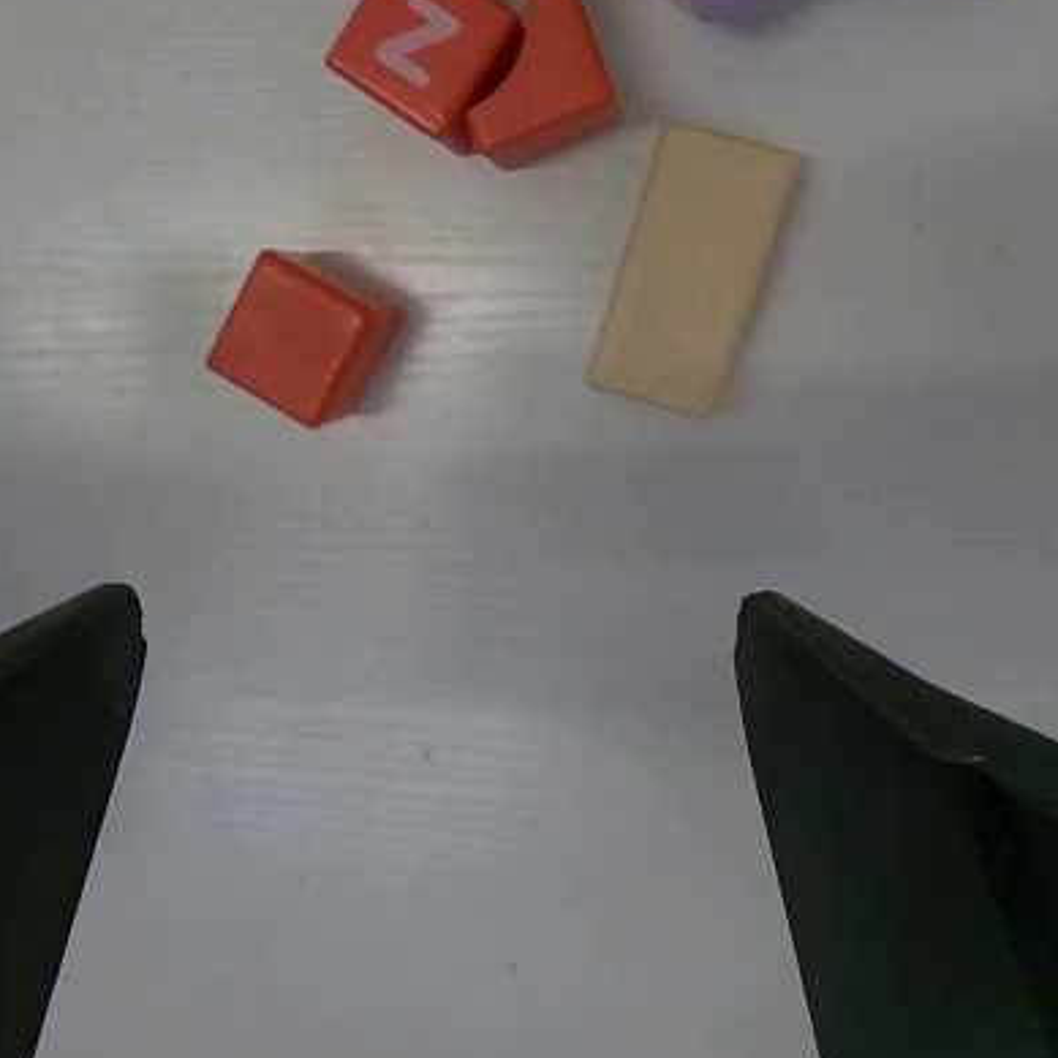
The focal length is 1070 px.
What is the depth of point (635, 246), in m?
0.231
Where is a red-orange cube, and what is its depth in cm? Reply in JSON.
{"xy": [303, 341], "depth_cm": 23.1}
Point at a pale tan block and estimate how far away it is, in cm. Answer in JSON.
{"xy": [719, 191], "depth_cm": 22.5}
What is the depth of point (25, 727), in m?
0.112
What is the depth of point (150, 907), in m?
0.295
